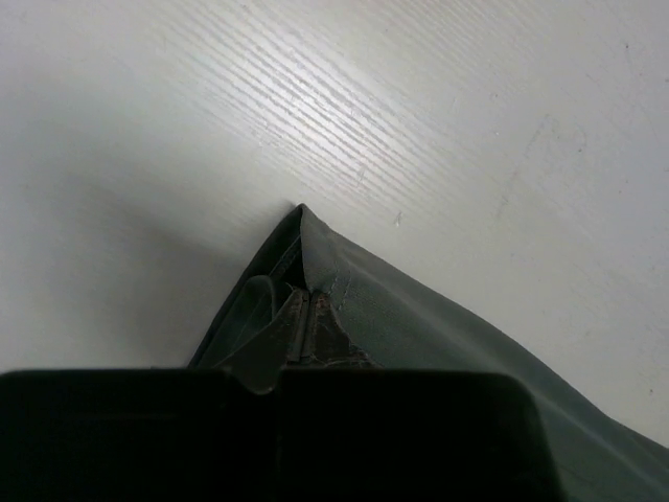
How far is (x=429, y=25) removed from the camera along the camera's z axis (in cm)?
20.6

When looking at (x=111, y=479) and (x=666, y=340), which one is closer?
(x=111, y=479)

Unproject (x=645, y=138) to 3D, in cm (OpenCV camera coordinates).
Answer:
(20.0, -7.3, 25.4)

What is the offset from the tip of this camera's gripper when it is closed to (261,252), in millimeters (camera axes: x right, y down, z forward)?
(-28, -18, 62)

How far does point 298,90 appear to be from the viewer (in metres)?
0.20

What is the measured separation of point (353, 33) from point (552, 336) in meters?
0.23

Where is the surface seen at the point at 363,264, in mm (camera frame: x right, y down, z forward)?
(20, 5, 228)

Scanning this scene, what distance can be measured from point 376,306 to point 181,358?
11.0 cm

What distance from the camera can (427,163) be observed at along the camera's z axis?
0.22 meters

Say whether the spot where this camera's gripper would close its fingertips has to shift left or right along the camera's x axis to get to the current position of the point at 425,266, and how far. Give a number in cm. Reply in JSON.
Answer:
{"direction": "right", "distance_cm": 6.3}

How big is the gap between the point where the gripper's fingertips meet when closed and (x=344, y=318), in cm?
8.3

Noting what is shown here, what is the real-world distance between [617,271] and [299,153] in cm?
23.0

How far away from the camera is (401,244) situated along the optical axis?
23.3 centimetres

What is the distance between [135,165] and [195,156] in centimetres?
2.8

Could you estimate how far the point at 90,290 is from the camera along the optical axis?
0.658ft

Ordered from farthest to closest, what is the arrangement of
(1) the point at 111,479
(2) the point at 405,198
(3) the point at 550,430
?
(3) the point at 550,430 → (2) the point at 405,198 → (1) the point at 111,479

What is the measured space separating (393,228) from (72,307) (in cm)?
17.0

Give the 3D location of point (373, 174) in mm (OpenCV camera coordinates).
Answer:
(25, -43, 219)

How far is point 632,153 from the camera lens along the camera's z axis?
254mm

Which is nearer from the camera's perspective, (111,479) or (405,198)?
(111,479)

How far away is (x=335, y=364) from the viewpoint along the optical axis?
82 mm

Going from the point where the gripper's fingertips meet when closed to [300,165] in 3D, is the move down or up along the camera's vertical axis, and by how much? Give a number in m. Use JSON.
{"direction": "up", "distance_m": 0.062}

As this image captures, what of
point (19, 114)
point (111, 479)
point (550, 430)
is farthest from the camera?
point (550, 430)

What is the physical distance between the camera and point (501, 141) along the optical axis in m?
0.23

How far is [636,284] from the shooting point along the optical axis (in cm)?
28.3

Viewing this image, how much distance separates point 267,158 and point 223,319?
87 millimetres

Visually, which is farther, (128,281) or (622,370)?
(622,370)
